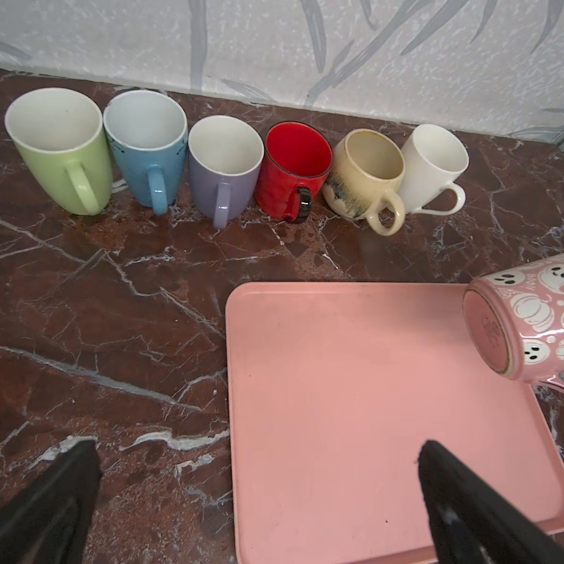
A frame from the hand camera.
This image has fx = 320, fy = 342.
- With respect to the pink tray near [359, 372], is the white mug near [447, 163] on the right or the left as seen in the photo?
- Right.
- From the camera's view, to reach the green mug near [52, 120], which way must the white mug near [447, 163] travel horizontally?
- Left.
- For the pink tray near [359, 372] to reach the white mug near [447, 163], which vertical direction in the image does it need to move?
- Up.
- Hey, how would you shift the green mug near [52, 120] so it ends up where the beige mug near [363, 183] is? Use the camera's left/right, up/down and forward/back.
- 343 mm right, 43 mm down and 62 mm forward.
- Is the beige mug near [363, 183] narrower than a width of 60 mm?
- No.
